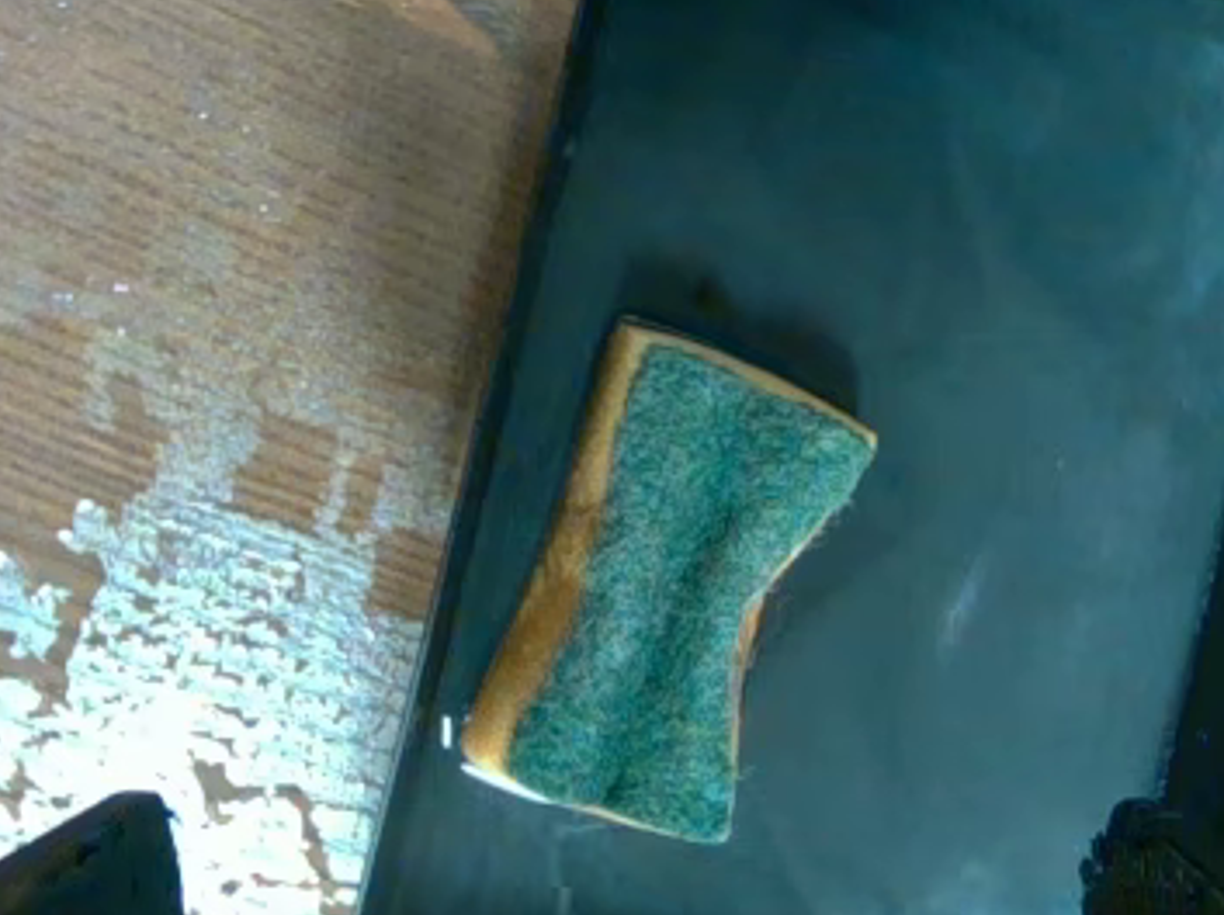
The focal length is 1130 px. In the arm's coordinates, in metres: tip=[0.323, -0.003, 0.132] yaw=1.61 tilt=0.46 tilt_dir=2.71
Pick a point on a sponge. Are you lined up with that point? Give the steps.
Sponge: at (722, 459)
Where the gripper would land: (482, 589)
Gap right in the image ≈ 0.042 m
Gap up in the image ≈ 0.028 m
Image right, in the arm's axes = (cos(yaw), sin(yaw)) = (cos(1.61), sin(1.61)) = (-0.039, 0.999)
Image up, in the arm's axes = (-sin(yaw), cos(yaw)) = (-0.999, -0.039)
Move = gap right × image right + gap up × image up = 0.042 × (-0.039, 0.999) + 0.028 × (-0.999, -0.039) = (-0.030, 0.041) m
New position = tip + move = (0.323, -0.003) + (-0.030, 0.041) = (0.293, 0.038) m
Length of the move = √((-0.030)² + 0.041²) = 0.051 m
Lined up (within 0.02 m)? 0.051 ≥ 0.02, so no
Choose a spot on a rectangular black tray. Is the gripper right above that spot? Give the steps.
Rectangular black tray: at (1031, 98)
Where the gripper would land: (482, 589)
Gap right in the image ≈ 0.119 m
Gap up in the image ≈ 0.107 m
Image right, in the arm's axes = (cos(yaw), sin(yaw)) = (cos(1.61), sin(1.61)) = (-0.039, 0.999)
Image up, in the arm's axes = (-sin(yaw), cos(yaw)) = (-0.999, -0.039)
Move = gap right × image right + gap up × image up = 0.119 × (-0.039, 0.999) + 0.107 × (-0.999, -0.039) = (-0.112, 0.115) m
New position = tip + move = (0.323, -0.003) + (-0.112, 0.115) = (0.211, 0.112) m
Length of the move = √((-0.112)² + 0.115²) = 0.161 m
Lined up (within 0.02 m)? 0.161 ≥ 0.02, so no
